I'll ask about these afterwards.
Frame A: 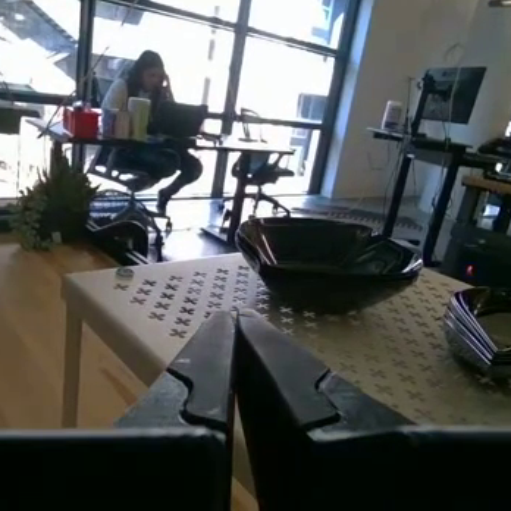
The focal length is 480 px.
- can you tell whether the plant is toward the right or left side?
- left
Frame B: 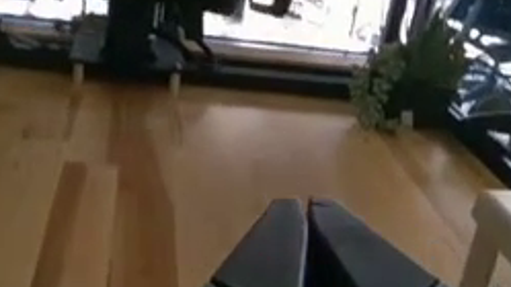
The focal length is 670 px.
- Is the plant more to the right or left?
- right
